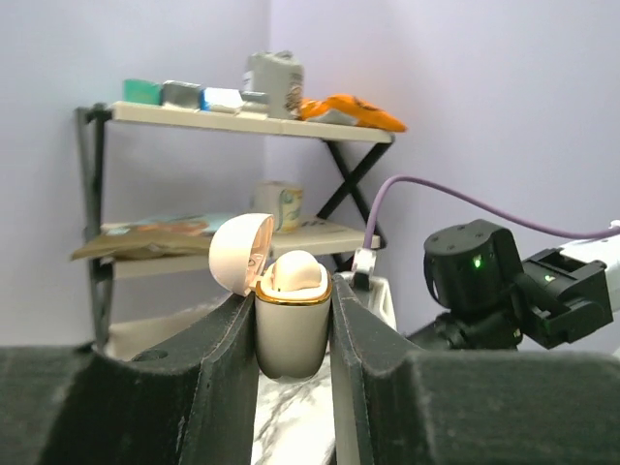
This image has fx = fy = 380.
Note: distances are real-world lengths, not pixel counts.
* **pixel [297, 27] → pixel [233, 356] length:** 0.987 m.
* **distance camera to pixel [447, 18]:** 0.716 m.
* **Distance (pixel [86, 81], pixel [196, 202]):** 0.313 m.
